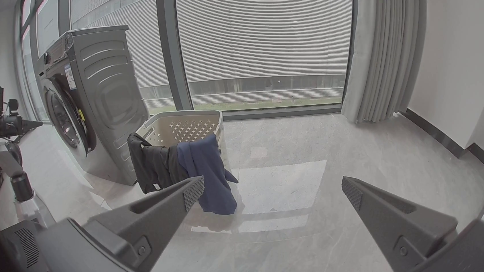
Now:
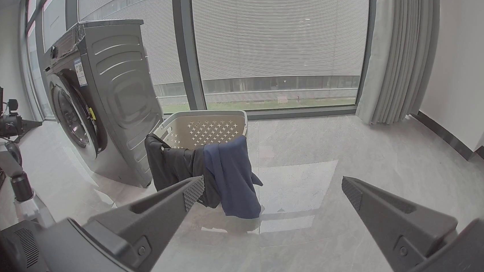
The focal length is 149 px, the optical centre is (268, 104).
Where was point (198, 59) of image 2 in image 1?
[184, 61]
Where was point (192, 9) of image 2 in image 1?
[177, 13]
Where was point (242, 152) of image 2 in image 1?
[212, 149]
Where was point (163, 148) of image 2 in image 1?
[143, 146]
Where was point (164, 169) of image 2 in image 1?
[144, 166]
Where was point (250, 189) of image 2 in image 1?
[223, 185]
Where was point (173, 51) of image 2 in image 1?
[160, 54]
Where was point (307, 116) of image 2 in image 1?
[292, 115]
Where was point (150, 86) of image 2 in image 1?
[136, 88]
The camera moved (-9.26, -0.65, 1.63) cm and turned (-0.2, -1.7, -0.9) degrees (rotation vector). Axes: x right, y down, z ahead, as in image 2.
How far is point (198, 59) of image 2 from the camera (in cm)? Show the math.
Same point in image 1: (184, 61)
Lens distortion: too large to triangulate
Depth by eye: about 108.6 cm
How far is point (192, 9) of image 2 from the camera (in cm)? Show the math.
Same point in image 1: (177, 13)
Lens distortion: too large to triangulate
Depth by eye: about 92.4 cm
